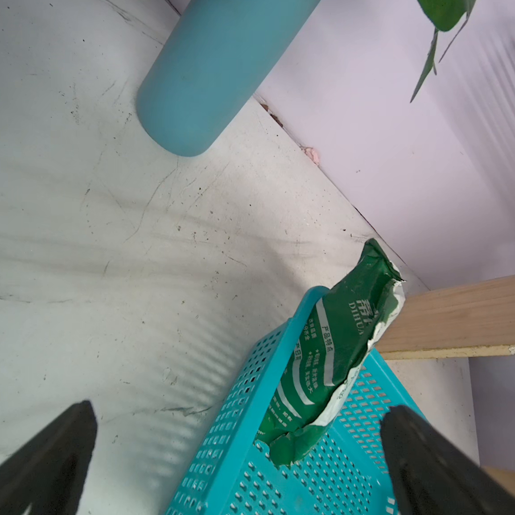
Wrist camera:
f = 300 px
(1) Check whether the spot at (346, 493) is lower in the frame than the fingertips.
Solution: Yes.
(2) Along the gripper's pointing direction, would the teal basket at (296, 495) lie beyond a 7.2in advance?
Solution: no
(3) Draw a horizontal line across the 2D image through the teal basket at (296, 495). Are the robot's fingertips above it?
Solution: Yes.
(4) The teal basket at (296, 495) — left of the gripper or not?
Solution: no
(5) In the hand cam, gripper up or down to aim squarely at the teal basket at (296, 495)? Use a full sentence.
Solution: From the wrist cam's viewpoint, getting the tool on the teal basket at (296, 495) means going down.
